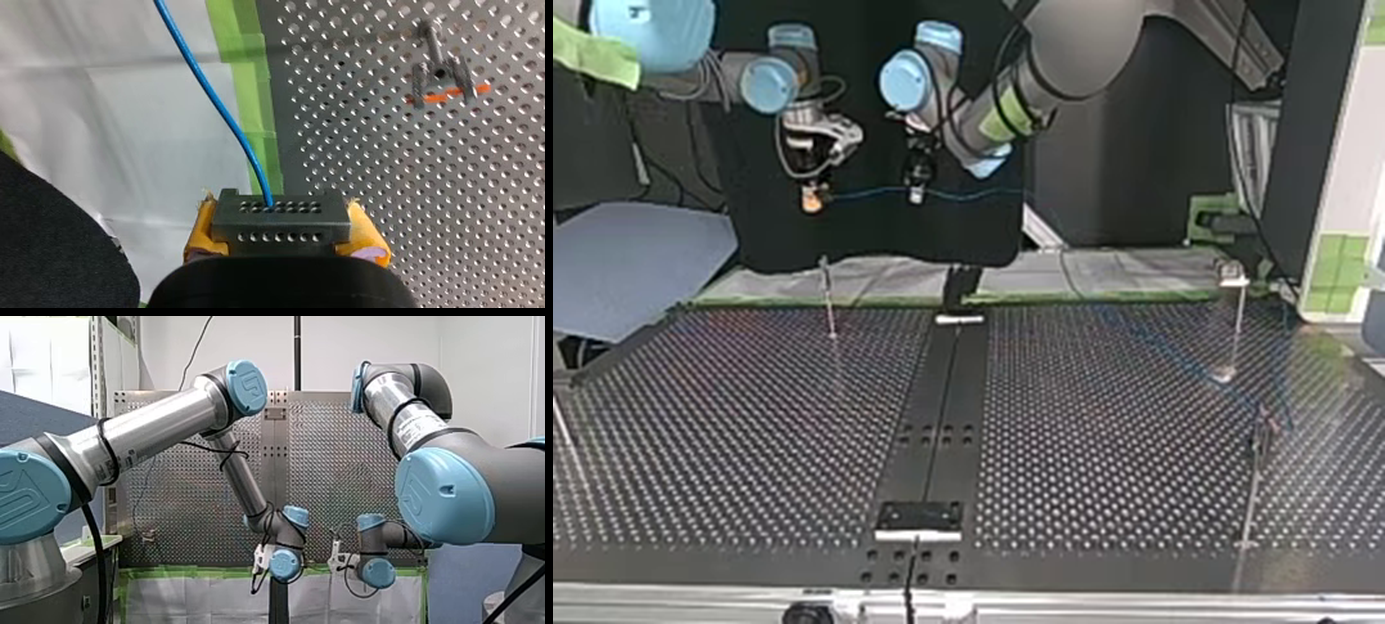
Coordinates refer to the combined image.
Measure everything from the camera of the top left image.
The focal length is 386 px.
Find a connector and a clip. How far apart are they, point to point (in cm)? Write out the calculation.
Connector: pixel (280, 219), depth ≈ 11.3 cm
Clip: pixel (443, 72), depth ≈ 24.6 cm
Difference in the image plane ≈ 12.8 cm
Depth difference = 24.6 − 11.3 = 13.3 cm
Straight-line distance = √(difference in the image plane² + depth difference²) = √(12.8² + 13.3²) = 18.5 cm
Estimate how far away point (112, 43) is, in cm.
44.0
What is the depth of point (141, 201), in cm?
57.9
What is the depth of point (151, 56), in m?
0.431
